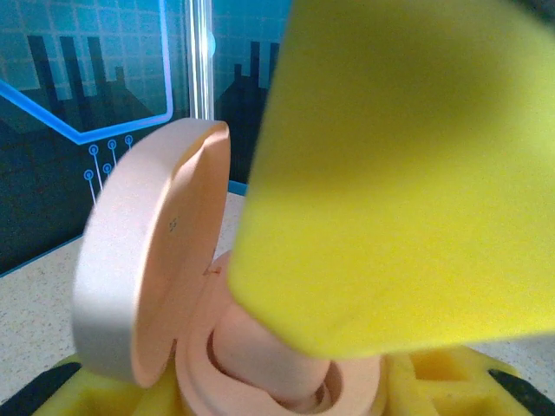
[INFO] depth reading for the point at (315,295) (millimetres): 33
[INFO] less depth (the point at (15,268) vs the pink charging case seen at (286,364)): pink charging case seen at (286,364)
[INFO] the point at (227,16) depth (millimetres): 654
